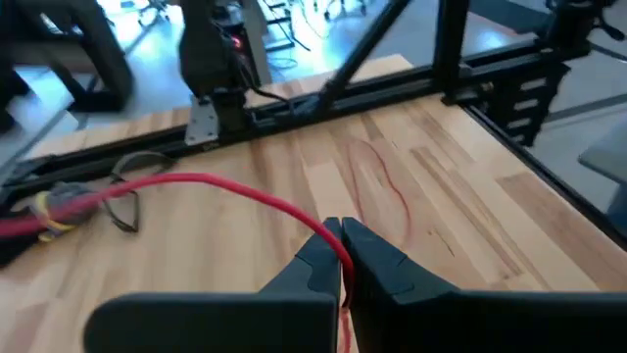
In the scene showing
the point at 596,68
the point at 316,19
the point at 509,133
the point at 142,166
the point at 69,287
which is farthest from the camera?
the point at 316,19

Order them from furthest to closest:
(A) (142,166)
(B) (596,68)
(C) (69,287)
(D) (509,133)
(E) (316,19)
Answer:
(E) (316,19), (B) (596,68), (D) (509,133), (A) (142,166), (C) (69,287)

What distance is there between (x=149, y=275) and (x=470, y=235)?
370 millimetres

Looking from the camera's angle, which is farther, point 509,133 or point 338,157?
point 509,133

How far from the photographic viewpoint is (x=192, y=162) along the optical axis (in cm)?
52.0

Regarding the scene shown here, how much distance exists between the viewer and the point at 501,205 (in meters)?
0.369

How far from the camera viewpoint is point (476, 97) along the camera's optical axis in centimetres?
53.2

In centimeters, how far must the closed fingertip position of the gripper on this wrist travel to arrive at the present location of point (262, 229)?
29.9

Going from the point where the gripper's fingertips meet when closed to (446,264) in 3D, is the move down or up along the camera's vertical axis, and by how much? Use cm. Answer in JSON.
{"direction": "down", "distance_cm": 6.9}

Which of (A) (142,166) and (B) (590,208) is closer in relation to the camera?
(B) (590,208)

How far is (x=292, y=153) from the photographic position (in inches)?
19.66

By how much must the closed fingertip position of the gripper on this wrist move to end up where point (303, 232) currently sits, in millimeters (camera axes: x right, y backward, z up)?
(-25, -274, -45)

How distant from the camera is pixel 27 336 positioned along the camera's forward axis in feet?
1.097

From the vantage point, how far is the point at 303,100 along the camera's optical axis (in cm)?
56.8

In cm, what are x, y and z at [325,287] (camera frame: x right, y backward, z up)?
(0.2, -6.1, -2.1)

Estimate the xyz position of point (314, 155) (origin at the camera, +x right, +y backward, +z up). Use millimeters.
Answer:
(-1, -487, 36)

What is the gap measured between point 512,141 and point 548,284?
22.2 centimetres

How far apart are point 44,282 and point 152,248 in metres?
0.132

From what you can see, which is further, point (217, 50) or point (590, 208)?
point (217, 50)

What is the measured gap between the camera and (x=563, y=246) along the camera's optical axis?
1.054 ft

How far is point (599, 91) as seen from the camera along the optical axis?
1.855m

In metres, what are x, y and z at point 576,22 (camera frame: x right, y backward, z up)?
(0.445, -0.537, 0.268)

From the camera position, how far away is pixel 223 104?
494mm

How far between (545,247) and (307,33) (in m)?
3.182

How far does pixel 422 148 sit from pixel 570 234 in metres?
0.202

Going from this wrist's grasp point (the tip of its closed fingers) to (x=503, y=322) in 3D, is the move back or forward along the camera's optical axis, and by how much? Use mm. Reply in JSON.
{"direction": "back", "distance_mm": 74}
